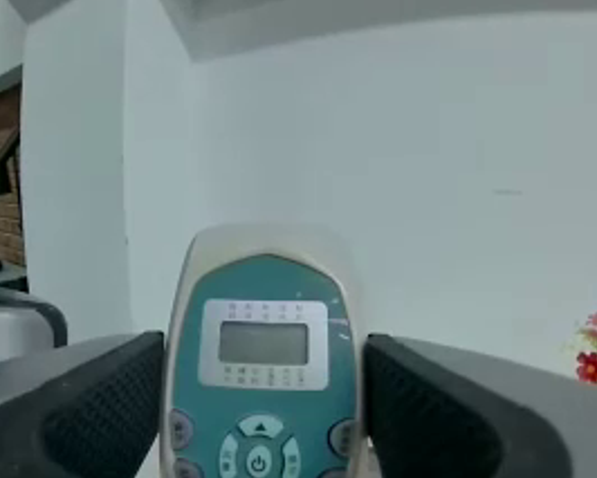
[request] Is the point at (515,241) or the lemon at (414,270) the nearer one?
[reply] Lemon not visible
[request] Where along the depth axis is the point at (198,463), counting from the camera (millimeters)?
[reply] 81
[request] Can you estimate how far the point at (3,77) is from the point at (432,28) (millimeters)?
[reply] 1211
